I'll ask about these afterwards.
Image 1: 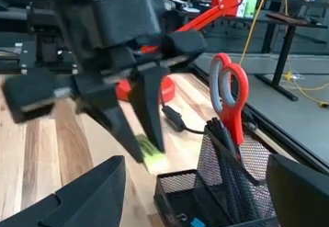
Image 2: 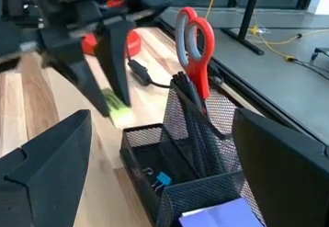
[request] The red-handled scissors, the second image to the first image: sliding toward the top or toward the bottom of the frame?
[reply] toward the bottom
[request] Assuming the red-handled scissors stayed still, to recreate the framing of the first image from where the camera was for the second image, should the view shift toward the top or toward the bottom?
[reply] toward the top
